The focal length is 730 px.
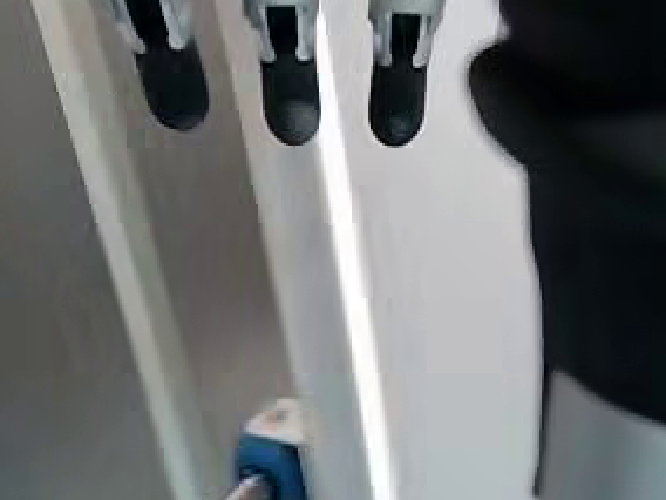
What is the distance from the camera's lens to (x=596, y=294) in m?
0.064

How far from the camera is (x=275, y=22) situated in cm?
17.5

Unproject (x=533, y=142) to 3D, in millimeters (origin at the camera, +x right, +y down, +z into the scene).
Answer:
(17, -9, 64)

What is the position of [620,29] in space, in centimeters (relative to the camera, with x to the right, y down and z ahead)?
(2.1, -1.6, 5.6)

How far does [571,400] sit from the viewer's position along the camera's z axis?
70mm

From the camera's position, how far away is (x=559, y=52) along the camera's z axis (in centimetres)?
6.1

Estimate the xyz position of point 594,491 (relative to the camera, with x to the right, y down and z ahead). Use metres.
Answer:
(0.027, 0.024, 0.070)

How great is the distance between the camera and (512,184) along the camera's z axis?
0.742ft

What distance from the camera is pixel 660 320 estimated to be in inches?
2.38

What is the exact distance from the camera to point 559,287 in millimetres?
68

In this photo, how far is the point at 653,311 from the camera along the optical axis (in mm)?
61

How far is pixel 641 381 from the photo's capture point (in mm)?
63
